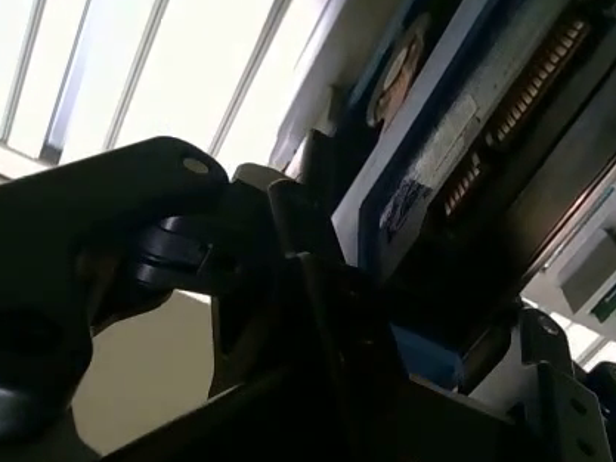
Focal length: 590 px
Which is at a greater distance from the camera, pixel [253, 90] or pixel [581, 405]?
pixel [253, 90]
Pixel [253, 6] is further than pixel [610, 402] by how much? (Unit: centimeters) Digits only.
11.8
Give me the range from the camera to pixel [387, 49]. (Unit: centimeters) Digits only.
18.9
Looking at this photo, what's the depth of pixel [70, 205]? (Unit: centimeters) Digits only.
8.9
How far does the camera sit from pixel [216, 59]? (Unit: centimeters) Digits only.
23.5
